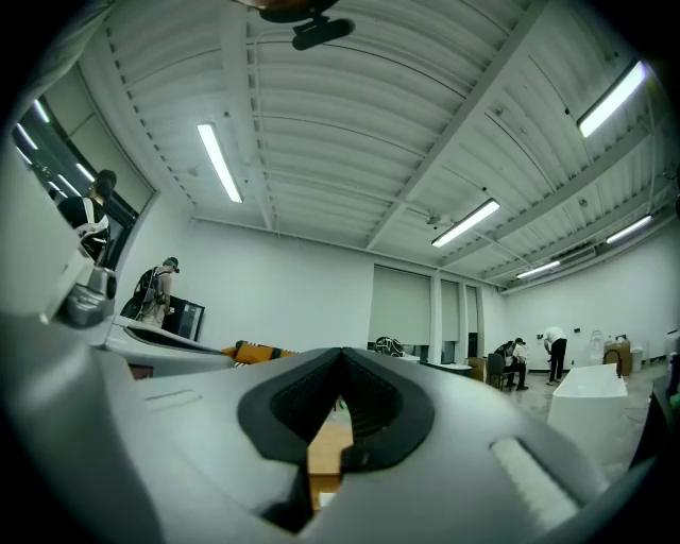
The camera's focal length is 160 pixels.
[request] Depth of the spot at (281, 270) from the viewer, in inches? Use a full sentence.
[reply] From where the picture was taken, the spot at (281, 270) is about 109.0 in away.
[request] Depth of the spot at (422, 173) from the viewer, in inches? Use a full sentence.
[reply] From where the picture was taken, the spot at (422, 173) is about 55.5 in away.
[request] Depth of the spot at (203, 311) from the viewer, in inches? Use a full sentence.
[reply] From where the picture was taken, the spot at (203, 311) is about 86.3 in away.
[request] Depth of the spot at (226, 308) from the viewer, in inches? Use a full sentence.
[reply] From where the picture was taken, the spot at (226, 308) is about 93.1 in away.
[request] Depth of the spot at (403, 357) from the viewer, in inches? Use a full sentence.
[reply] From where the picture was taken, the spot at (403, 357) is about 89.2 in away.
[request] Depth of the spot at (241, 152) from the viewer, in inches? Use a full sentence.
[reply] From where the picture was taken, the spot at (241, 152) is about 53.1 in away.
